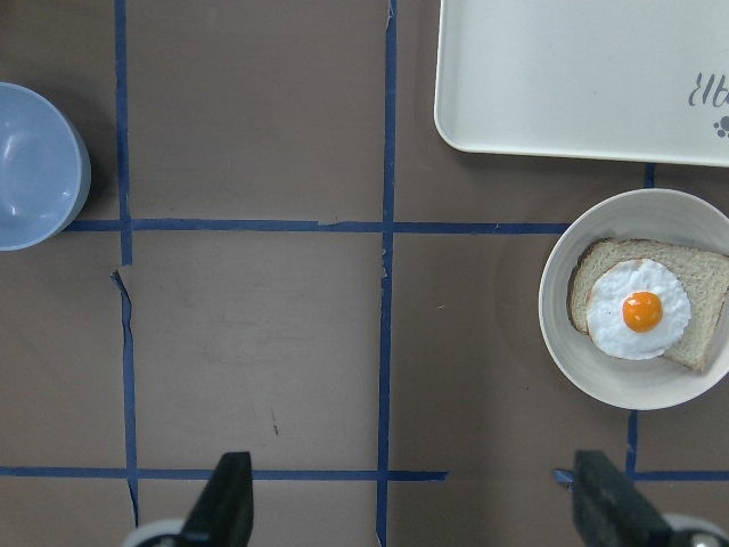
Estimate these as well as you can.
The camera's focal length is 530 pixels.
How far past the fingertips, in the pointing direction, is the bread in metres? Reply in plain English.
In the gripper's forward direction, the gap from the tips to the bread measures 0.319 metres.

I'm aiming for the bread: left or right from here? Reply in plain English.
Compared with the jaws, the bread is off to the right.

